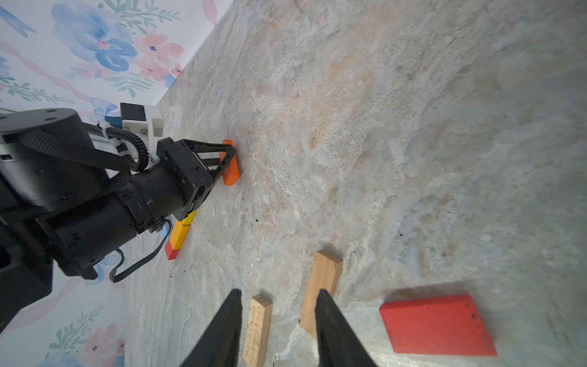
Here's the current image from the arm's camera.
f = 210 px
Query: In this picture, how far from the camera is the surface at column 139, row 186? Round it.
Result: 21 cm
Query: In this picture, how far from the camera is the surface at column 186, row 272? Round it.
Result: 40 cm
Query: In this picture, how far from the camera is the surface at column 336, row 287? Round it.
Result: 21 cm
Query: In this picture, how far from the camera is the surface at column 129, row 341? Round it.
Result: 58 cm
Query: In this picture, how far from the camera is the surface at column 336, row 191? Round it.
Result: 21 cm
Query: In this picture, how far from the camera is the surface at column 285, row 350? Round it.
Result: 24 cm
